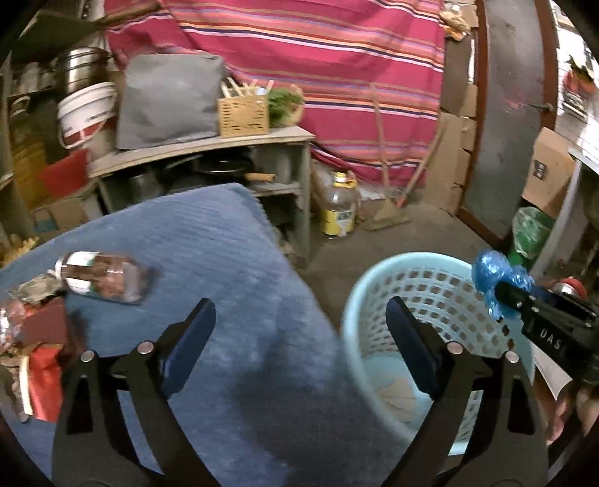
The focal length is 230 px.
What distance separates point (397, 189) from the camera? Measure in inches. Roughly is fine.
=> about 54 in
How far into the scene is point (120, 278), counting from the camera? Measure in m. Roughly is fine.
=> about 0.19 m
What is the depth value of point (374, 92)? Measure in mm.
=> about 1037 mm
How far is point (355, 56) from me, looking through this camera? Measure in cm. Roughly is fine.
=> about 87 cm
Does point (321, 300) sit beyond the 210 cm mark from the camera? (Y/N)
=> N
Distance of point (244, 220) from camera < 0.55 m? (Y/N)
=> Y
